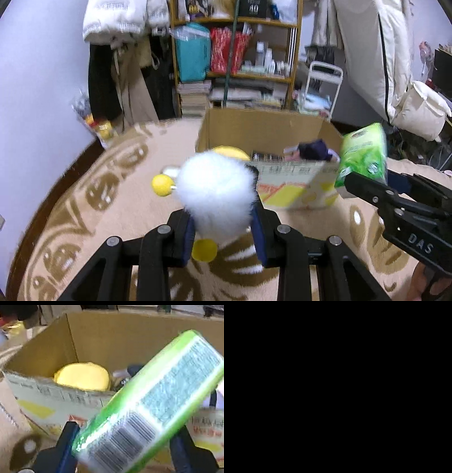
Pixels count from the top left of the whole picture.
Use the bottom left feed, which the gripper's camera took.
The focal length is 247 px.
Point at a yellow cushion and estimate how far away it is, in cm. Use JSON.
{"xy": [82, 375], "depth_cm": 32.7}
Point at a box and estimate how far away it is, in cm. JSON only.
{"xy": [46, 351], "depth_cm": 31.7}
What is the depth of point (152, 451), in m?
0.093
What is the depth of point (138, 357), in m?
0.347
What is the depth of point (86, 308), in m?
1.228
